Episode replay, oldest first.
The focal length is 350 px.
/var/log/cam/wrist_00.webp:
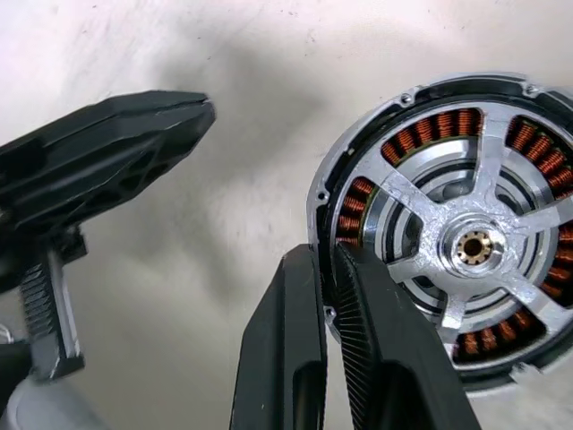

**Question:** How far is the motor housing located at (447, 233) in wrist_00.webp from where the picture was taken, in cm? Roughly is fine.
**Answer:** 9 centimeters

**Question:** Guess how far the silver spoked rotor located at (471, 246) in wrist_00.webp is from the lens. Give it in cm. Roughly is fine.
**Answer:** 9 centimeters

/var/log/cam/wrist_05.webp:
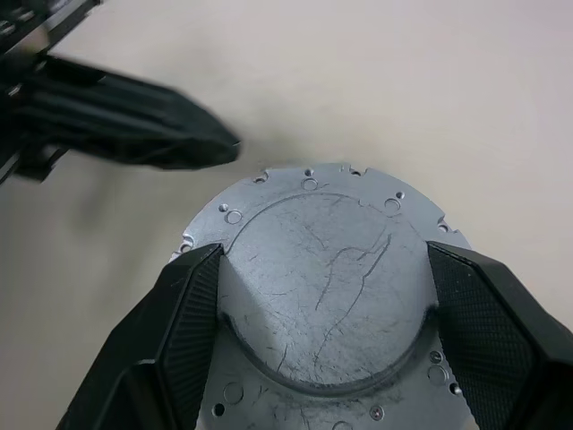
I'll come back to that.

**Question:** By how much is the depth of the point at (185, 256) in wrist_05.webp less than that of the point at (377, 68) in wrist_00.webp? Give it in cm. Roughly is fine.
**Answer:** 7 centimeters

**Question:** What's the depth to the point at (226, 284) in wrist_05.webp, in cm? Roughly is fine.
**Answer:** 10 centimeters

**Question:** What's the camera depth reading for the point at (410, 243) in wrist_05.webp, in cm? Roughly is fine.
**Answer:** 10 centimeters

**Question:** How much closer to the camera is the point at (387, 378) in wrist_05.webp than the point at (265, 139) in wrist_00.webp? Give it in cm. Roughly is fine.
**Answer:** 9 centimeters

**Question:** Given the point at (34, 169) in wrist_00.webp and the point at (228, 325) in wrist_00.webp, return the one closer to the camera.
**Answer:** the point at (34, 169) in wrist_00.webp

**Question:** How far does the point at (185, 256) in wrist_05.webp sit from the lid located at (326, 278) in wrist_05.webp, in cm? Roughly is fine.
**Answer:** 4 centimeters

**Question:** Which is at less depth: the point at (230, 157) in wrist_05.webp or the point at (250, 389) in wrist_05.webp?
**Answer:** the point at (250, 389) in wrist_05.webp

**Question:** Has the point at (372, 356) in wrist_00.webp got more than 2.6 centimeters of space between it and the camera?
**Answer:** yes

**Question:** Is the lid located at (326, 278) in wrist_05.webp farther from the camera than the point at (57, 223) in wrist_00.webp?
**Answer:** no

